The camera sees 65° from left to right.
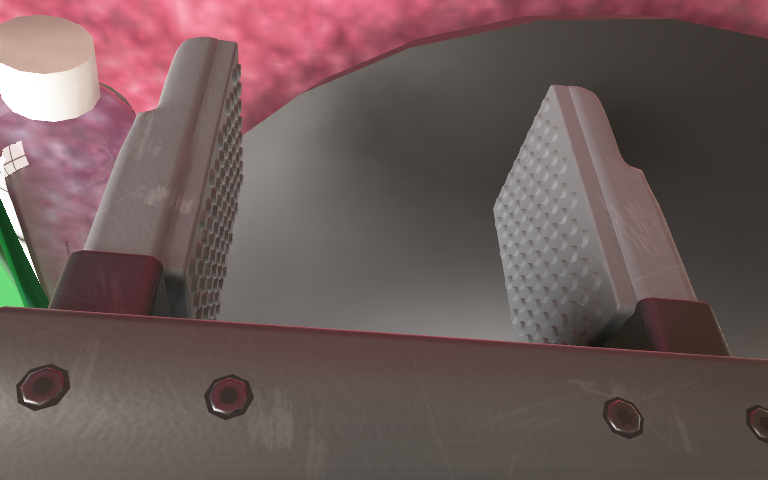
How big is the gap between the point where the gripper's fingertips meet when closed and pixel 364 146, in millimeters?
28

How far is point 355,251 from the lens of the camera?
17.6cm

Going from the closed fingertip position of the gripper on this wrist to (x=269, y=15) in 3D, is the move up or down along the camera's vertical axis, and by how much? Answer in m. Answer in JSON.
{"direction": "up", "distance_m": 0.037}

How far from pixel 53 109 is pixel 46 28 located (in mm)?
20

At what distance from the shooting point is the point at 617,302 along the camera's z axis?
8.8 cm

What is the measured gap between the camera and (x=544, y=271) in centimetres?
11.2

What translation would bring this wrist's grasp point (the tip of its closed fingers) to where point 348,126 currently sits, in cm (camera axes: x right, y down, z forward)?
(-0.9, -0.7, 2.7)

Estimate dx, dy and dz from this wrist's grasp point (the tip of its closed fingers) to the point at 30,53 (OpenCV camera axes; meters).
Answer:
(-0.080, -0.020, 0.008)

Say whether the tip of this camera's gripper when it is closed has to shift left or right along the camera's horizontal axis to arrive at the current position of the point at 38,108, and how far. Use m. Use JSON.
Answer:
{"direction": "left", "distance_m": 0.080}

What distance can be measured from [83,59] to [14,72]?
0.047 feet

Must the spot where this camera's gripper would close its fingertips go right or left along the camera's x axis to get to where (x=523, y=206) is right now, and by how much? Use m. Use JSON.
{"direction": "right", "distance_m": 0.029}

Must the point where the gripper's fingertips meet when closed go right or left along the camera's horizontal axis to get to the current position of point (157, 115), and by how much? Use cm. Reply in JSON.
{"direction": "left", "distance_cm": 3.5}

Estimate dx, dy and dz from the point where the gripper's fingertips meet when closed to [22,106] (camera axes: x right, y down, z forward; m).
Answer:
(-0.084, -0.009, 0.012)

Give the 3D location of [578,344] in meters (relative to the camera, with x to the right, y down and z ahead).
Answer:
(0.031, 0.017, 0.098)

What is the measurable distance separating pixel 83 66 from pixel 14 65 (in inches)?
0.54

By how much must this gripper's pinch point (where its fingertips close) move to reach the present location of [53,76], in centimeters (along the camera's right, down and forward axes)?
(-7.4, -1.4, 0.7)

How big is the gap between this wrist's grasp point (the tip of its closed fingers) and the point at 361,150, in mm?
28

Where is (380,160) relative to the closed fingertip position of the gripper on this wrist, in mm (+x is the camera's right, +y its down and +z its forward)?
(-1, 2, 27)

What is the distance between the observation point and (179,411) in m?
0.06

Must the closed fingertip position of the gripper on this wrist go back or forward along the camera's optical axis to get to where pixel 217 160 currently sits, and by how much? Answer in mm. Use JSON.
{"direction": "back", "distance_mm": 33}
